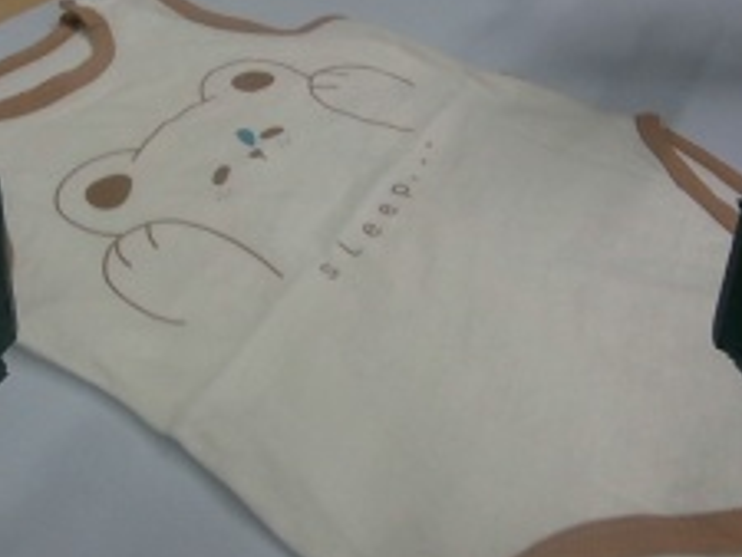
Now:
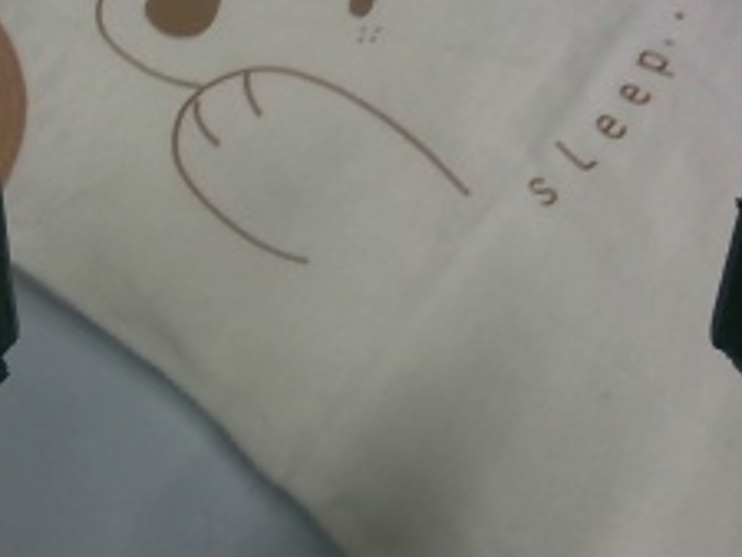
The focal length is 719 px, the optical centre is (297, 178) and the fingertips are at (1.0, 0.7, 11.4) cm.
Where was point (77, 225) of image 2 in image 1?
[46, 315]
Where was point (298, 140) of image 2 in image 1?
[180, 258]
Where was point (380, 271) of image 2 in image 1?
[228, 323]
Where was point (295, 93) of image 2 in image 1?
[178, 233]
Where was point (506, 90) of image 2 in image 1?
[308, 216]
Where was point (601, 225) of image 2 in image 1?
[363, 285]
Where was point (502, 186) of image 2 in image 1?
[303, 270]
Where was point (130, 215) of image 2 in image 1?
[78, 308]
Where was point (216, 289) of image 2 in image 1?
[129, 342]
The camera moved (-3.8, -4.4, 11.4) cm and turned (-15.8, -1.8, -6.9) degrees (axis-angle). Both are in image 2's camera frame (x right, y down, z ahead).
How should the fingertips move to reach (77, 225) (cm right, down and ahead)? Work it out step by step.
In image 1: (46, 315)
Lens distortion: small
With the camera's turn undone = (46, 315) rotated by (15.8, 1.8, 6.9) degrees = (71, 86)
Parallax in y = 86 - 225 = -139 px
Pixels from centre = 86 - 178 = -92 px
Depth = (focal length * move down - pixels from centre * move ahead) / parallax = (719 * (-4.4) - (-92) * 11.4) / (-139) = (-3163.6 - (-1048.8)) / (-139) = -2114.8 / (-139) = 15.2 cm
Right of the camera = (x - centre x) * depth / focal length = (77 - 297) * 15.2 / 719 = -4.7 cm
Down from the camera = (y - centre y) * depth / focal length = (225 - 178) * 15.2 / 719 = 1.0 cm
Offset = (right, down, depth) - fingertips = (-4.7, 1.0, 15.2) - (1.0, 0.7, 11.4) = (-5.7, 0.3, 3.8) cm
Between the fingers? no
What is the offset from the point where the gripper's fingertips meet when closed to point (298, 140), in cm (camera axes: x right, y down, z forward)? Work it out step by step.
In image 1: (180, 258)
Lens distortion: small
With the camera's turn undone = (180, 258) rotated by (15.8, 1.8, 6.9) degrees = (205, 45)
Parallax in y = 45 - 140 = -95 px
Pixels from centre = 45 - 178 = -133 px
Depth = (focal length * move down - pixels from centre * move ahead) / parallax = (719 * (-4.4) - (-133) * 11.4) / (-95) = (-3163.6 - (-1516.2)) / (-95) = -1647.4 / (-95) = 17.3 cm
Right of the camera = (x - centre x) * depth / focal length = (298 - 297) * 17.3 / 719 = 0.0 cm
Down from the camera = (y - centre y) * depth / focal length = (140 - 178) * 17.3 / 719 = -0.9 cm
Offset = (right, down, depth) - fingertips = (0.0, -0.9, 17.3) - (1.0, 0.7, 11.4) = (-1.0, -1.6, 5.9) cm
Between the fingers? no
